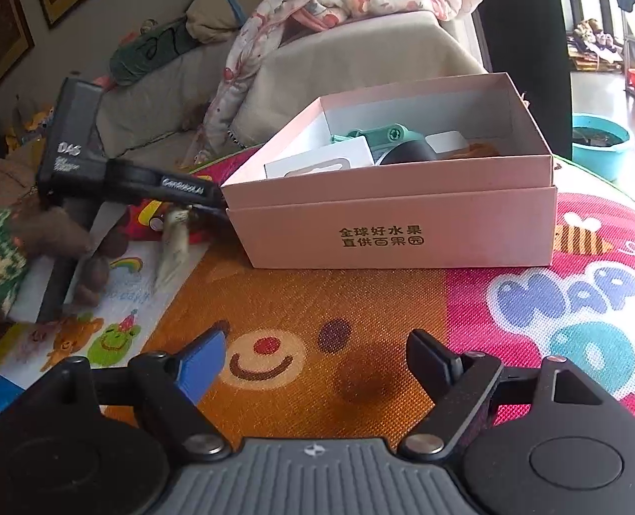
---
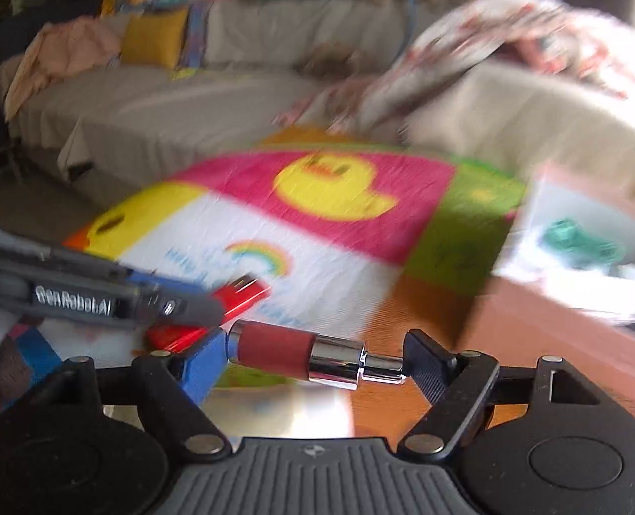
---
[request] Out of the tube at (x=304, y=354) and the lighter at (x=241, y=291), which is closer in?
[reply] the tube
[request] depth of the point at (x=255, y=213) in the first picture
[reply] approx. 229mm
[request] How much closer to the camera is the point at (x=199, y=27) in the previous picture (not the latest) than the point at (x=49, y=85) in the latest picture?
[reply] 320mm
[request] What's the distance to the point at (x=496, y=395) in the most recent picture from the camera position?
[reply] approx. 85mm
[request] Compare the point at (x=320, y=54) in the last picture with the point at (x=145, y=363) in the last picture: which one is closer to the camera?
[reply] the point at (x=145, y=363) in the last picture
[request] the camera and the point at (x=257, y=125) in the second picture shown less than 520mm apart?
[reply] no
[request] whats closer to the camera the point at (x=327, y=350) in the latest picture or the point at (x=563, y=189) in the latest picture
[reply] the point at (x=327, y=350) in the latest picture
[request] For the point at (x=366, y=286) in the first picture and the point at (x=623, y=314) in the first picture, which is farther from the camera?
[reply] the point at (x=366, y=286) in the first picture
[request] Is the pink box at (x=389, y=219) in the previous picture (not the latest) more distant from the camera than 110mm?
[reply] yes
